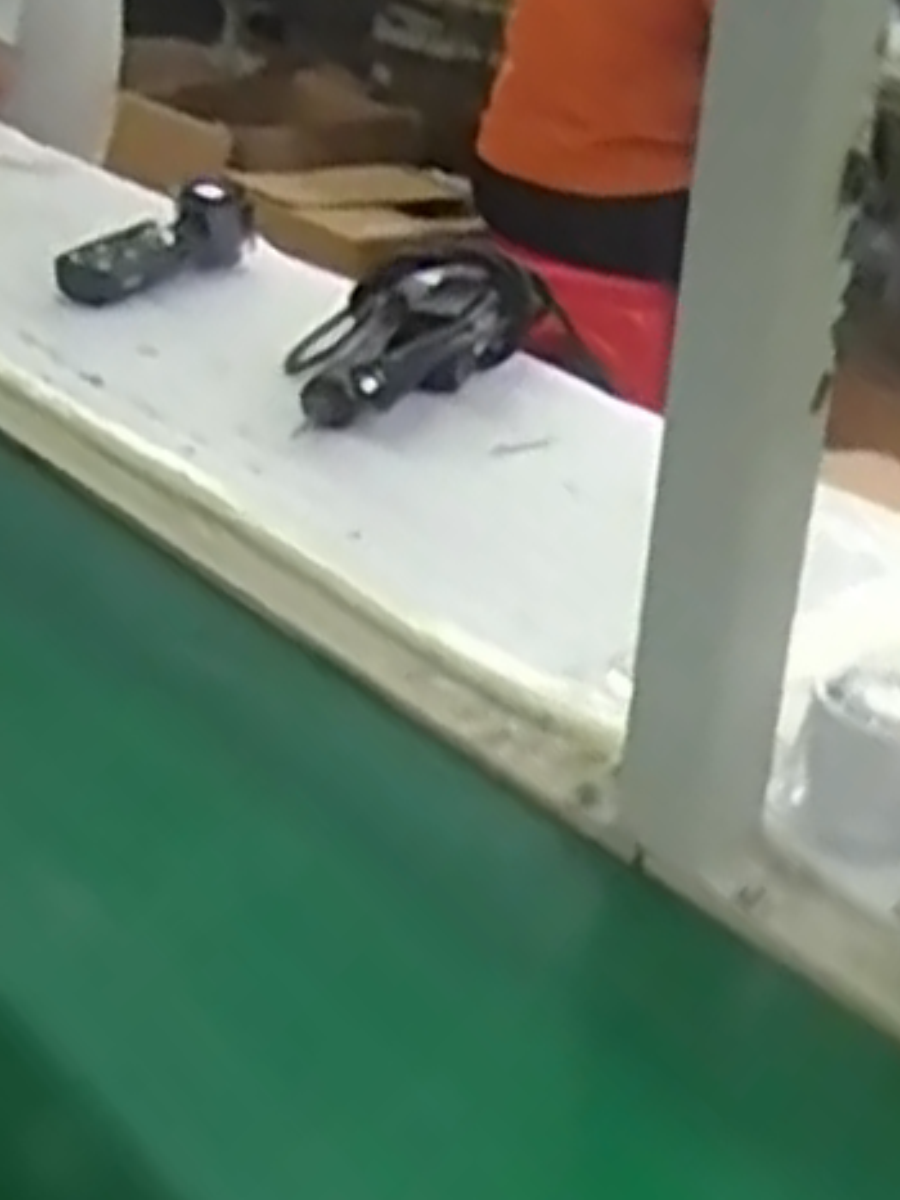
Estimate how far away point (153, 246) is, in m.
1.197
